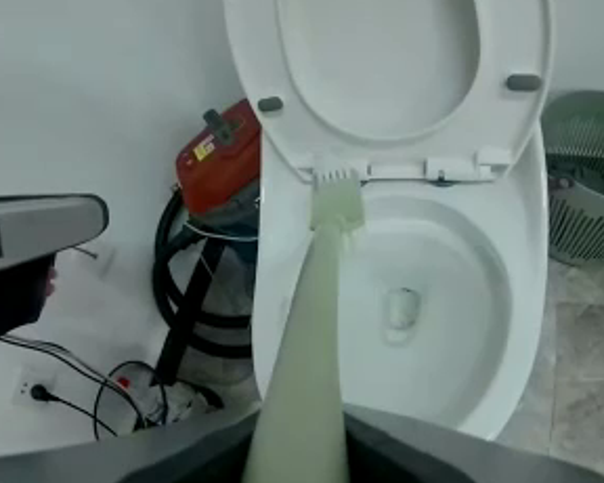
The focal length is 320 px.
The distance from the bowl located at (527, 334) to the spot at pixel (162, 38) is 103 cm.
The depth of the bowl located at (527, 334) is 31 cm.
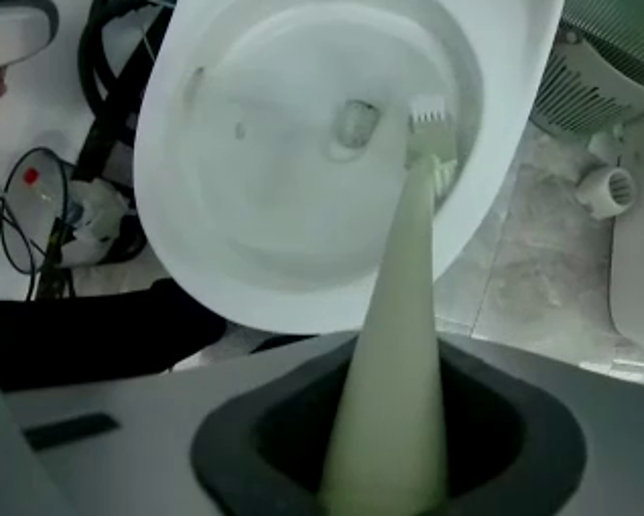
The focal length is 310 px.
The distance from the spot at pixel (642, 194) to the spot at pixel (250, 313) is 82 cm.
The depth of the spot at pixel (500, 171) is 23 cm.
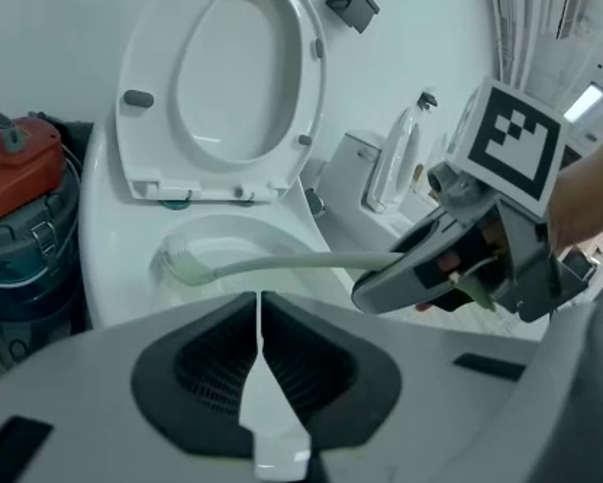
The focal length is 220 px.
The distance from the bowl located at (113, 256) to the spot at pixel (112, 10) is 56 cm.
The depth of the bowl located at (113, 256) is 20 cm.
